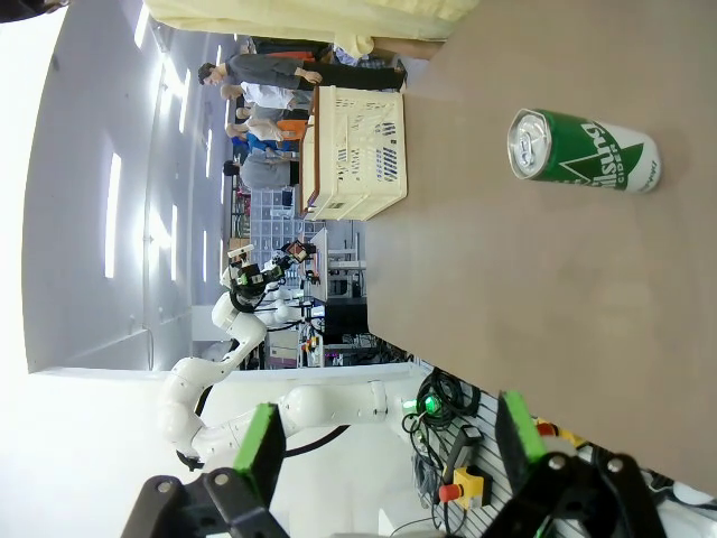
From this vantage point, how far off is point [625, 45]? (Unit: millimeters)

Maybe 282 millimeters.

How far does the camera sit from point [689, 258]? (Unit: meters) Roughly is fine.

It's 0.25 meters away.

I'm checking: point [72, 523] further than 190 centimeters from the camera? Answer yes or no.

no

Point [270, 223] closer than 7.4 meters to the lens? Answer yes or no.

yes

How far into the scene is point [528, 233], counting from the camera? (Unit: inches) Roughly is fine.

Roughly 20 inches.

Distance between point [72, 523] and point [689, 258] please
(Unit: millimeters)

Straight line: 1828 millimeters.

